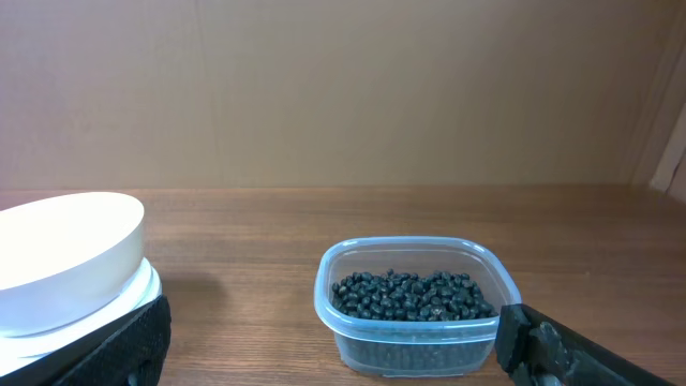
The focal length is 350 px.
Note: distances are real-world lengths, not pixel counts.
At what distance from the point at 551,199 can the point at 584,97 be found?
173 millimetres

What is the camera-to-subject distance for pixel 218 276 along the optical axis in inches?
16.25

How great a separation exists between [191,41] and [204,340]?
44.6 centimetres

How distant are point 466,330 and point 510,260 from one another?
227 millimetres

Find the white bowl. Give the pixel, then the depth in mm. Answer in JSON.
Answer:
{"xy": [59, 256], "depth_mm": 373}

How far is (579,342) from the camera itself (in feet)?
0.228

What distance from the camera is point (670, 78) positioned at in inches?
21.23

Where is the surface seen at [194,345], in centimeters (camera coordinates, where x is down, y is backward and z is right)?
(14.2, -32.1, -13.5)

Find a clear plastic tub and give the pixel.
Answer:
(418,332)

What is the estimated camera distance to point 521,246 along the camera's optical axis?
45.4cm

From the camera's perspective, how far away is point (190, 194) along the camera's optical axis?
624mm

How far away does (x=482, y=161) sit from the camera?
0.606 meters

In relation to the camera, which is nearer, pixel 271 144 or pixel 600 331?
pixel 600 331

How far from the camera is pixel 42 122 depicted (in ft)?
1.999

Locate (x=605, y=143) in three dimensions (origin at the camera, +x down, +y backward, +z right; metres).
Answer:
(-0.084, -0.585, 0.452)

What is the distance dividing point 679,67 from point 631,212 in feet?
0.777

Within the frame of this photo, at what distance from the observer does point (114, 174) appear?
0.647 m

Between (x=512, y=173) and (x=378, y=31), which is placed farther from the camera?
(x=512, y=173)

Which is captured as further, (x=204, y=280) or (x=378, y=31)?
(x=378, y=31)
